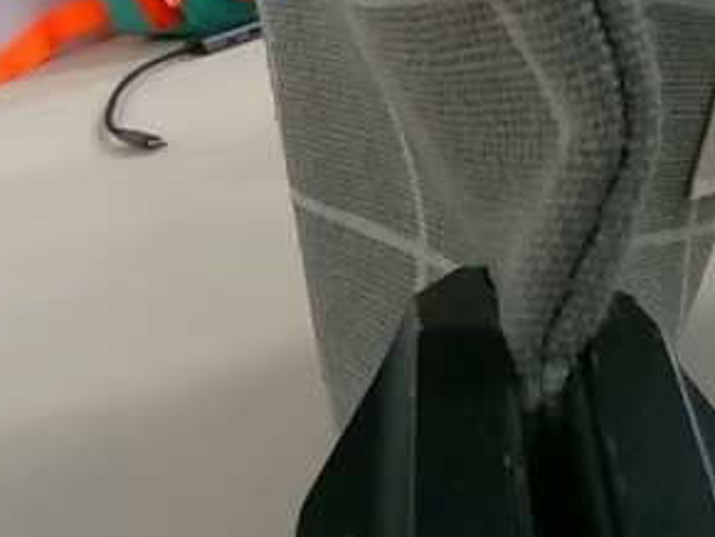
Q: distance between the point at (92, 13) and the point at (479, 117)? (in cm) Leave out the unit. 76.8
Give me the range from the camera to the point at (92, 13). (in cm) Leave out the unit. 78.8
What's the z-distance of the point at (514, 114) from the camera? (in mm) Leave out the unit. 73
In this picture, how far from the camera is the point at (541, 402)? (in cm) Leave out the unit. 6.9
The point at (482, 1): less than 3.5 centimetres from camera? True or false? False
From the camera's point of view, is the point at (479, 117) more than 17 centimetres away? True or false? False
